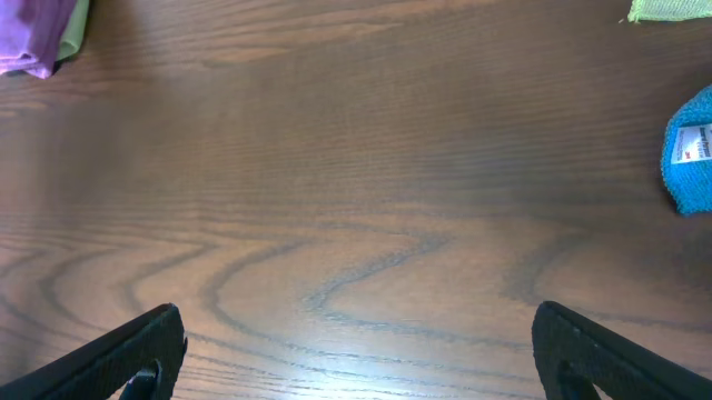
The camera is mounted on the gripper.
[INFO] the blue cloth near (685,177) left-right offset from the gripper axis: 18.9cm to the right
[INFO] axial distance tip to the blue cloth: 12.0cm
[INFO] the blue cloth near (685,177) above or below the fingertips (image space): above
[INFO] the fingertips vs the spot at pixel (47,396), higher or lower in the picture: higher
